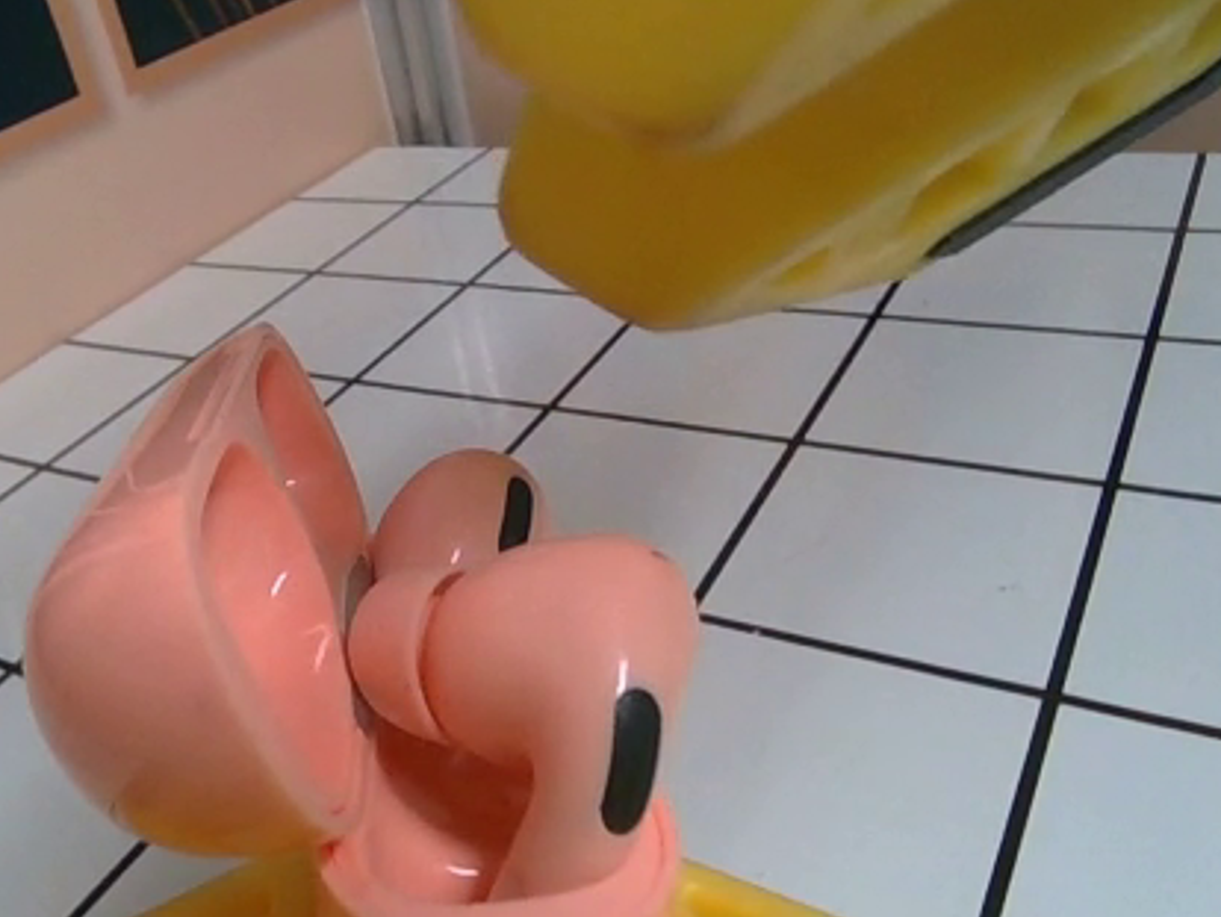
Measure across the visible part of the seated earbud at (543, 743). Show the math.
Actual size ~ 2.0 cm
Edges: (506, 555), (573, 888)
Size in the image = sqrt((573 - 506)**2 + (888 - 555)**2) = 340 px
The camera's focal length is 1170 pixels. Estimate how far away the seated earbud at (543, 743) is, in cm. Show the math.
Distance = focal length * actual size / size in the image = 1170 * 2.0 / 340 = 6.9 cm
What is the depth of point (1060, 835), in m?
0.263
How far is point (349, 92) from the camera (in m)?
0.793
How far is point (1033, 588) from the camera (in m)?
0.331
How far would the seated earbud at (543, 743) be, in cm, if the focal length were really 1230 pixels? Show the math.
Distance = focal length * actual size / size in the image = 1230 * 2.0 / 340 = 7.2 cm
